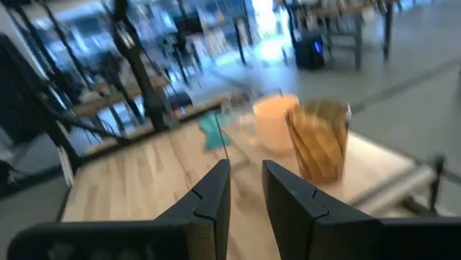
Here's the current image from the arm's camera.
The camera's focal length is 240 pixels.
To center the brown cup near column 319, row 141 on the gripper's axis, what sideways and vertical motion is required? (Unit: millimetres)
111 millimetres to the right and 69 millimetres down
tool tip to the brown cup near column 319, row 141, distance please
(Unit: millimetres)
Approx. 236 millimetres
